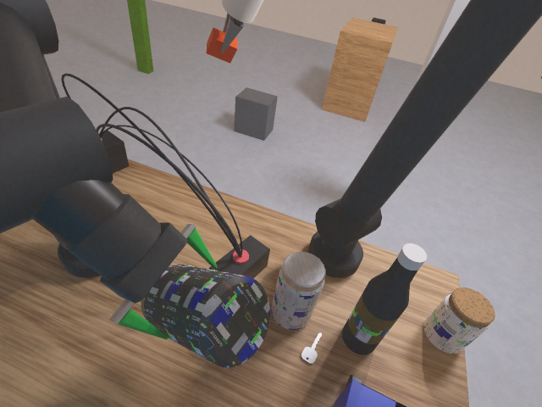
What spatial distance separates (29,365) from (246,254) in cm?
35.6

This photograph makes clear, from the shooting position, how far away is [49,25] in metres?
0.384

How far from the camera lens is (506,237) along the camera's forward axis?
1901 mm

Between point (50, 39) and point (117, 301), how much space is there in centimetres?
40.0

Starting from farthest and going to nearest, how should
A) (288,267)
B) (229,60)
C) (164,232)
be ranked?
(229,60), (288,267), (164,232)

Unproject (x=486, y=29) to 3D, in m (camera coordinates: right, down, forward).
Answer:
(0.209, -0.169, 0.315)

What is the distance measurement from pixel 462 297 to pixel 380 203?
0.654ft

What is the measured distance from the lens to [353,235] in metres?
0.565

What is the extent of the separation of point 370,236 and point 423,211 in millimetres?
462

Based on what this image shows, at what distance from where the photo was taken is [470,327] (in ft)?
1.642

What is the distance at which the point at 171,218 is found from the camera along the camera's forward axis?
712 millimetres

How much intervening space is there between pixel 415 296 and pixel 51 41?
0.712m

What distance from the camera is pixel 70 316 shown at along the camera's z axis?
1.730 feet

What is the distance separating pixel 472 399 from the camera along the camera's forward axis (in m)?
1.209

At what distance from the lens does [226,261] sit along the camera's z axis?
1.888ft

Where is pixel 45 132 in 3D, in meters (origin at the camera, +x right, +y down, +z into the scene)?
(-0.171, -0.054, 0.246)

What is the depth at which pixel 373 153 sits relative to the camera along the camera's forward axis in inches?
19.00

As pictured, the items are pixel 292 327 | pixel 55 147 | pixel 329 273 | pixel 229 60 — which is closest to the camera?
pixel 55 147

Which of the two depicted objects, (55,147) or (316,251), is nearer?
(55,147)

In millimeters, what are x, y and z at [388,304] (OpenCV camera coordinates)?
(160, 138, 443)

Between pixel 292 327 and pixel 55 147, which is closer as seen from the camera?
pixel 55 147

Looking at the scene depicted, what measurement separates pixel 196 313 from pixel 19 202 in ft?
0.550

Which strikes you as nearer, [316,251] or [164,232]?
[164,232]
